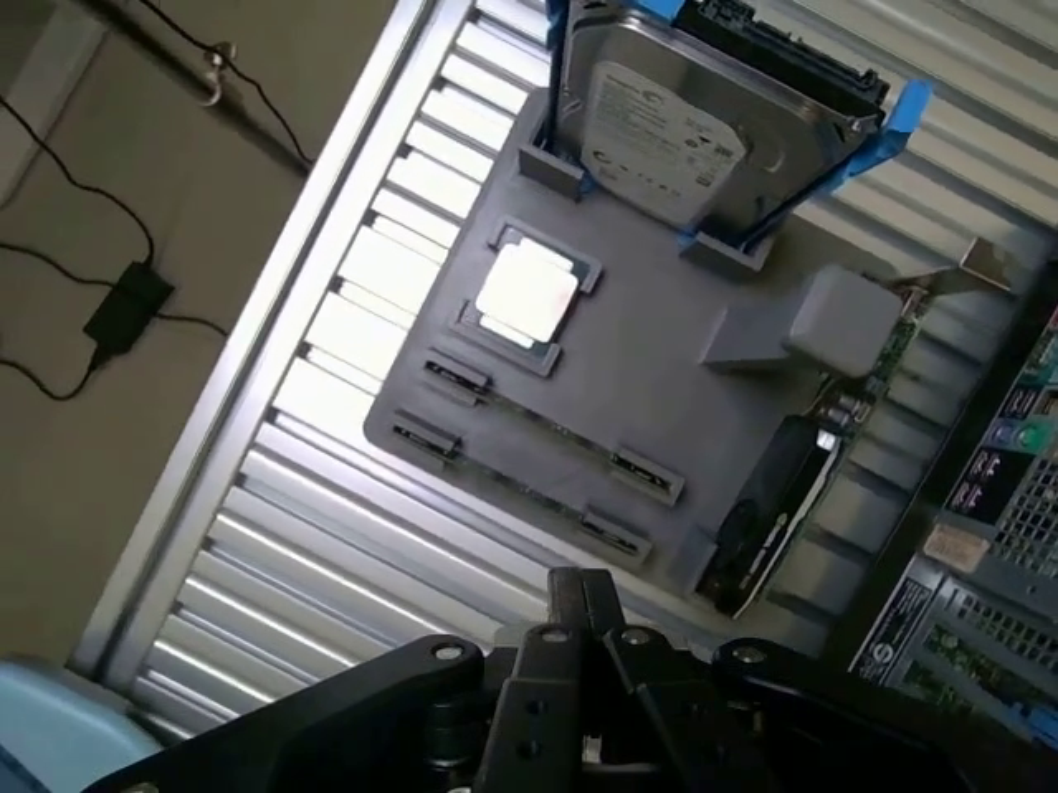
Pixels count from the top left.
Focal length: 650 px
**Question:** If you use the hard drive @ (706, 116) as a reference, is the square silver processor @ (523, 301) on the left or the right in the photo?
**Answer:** left

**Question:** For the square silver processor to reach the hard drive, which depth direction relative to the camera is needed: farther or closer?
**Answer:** closer

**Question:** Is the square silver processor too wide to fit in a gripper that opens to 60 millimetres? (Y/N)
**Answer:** N

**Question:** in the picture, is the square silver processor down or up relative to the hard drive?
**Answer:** down

